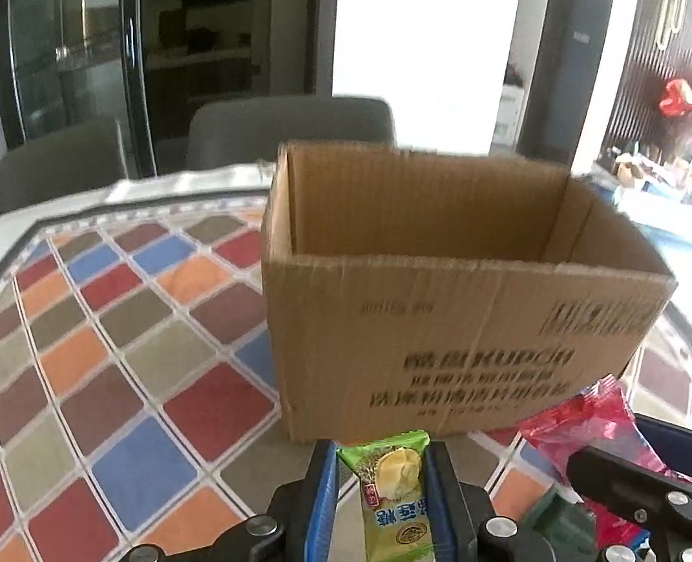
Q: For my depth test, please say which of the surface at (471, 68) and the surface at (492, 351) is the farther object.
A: the surface at (471, 68)
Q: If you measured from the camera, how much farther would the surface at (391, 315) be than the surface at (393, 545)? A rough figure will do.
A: 8 cm
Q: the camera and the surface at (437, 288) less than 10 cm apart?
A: no
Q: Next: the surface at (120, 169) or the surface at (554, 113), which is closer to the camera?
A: the surface at (120, 169)
